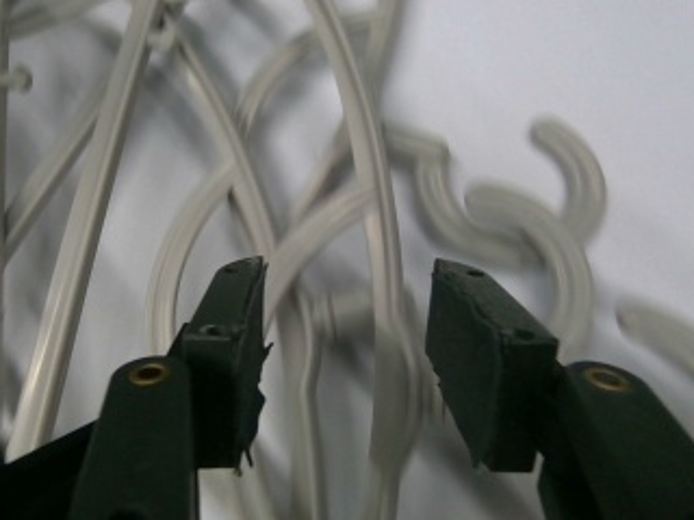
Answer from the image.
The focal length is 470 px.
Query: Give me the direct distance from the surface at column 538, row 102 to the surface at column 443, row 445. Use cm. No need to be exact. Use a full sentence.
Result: The estimated distance from the surface at column 443, row 445 to the surface at column 538, row 102 is 13 cm.
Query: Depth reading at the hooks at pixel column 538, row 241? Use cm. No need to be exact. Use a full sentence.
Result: The hooks at pixel column 538, row 241 has a depth from the camera of 16 cm.
